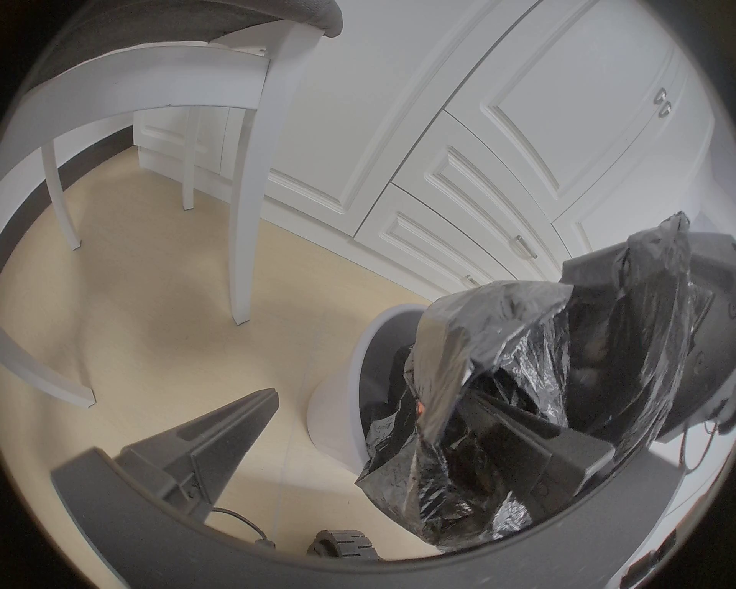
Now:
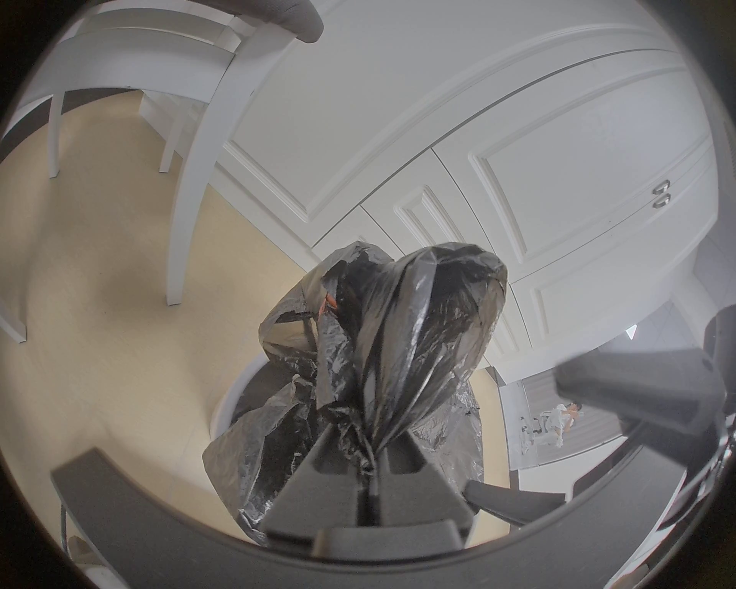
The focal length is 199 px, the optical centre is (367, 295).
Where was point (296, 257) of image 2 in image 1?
[339, 250]
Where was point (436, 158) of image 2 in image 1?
[451, 117]
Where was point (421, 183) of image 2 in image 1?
[443, 145]
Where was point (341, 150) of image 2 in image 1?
[359, 135]
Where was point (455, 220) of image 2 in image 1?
[485, 172]
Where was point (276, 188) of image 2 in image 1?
[305, 189]
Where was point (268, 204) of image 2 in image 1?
[300, 207]
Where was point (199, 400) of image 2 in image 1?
[290, 404]
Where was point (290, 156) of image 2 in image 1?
[310, 155]
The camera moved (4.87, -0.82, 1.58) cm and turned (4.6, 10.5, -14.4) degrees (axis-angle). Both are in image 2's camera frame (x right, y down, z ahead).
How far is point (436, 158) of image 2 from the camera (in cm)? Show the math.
In image 1: (451, 117)
Lens distortion: too large to triangulate
Depth ≈ 31.5 cm
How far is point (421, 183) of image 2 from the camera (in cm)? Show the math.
In image 1: (443, 145)
Lens distortion: too large to triangulate
Depth ≈ 35.3 cm
